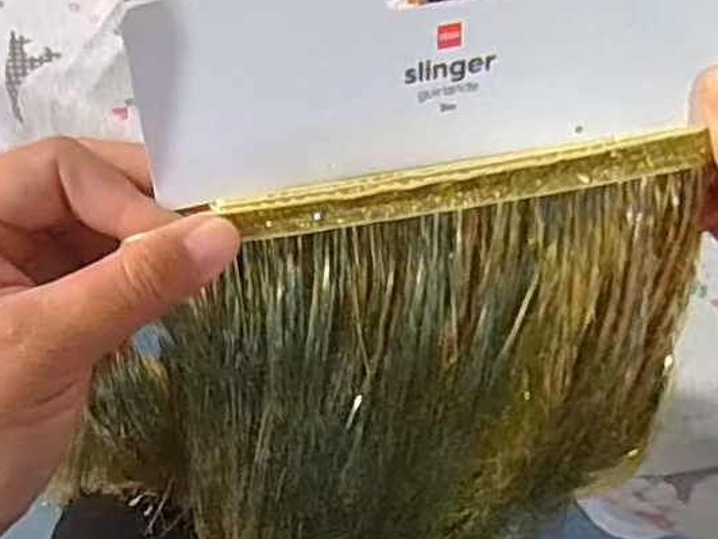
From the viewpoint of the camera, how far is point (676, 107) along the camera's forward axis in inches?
9.40

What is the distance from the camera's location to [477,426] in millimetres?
299

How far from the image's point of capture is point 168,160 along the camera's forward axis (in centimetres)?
21.0

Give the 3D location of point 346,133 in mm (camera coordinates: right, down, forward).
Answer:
(-5, -36, 223)

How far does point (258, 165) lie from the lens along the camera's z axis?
0.718ft

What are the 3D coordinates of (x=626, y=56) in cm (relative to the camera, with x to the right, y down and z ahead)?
(6.5, -5.4, 23.3)

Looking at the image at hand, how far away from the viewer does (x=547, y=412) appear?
0.288m

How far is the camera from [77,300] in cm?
19.3

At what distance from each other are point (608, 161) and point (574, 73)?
0.025 m

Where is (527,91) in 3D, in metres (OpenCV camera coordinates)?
(0.041, -0.046, 0.231)

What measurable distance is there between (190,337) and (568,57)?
0.548 ft

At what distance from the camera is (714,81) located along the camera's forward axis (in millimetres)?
233

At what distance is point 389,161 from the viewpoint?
23.1 centimetres

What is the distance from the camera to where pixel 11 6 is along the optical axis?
0.375 meters
